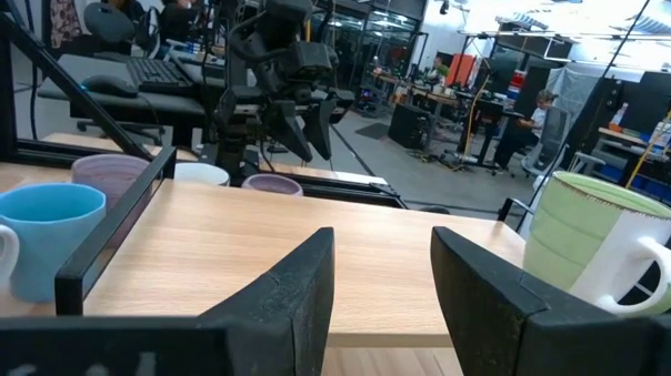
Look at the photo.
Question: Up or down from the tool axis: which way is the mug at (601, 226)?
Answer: Move down.

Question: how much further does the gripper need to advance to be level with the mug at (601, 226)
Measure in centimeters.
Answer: Estimated 10.8 centimeters.

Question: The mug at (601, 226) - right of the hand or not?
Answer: Yes

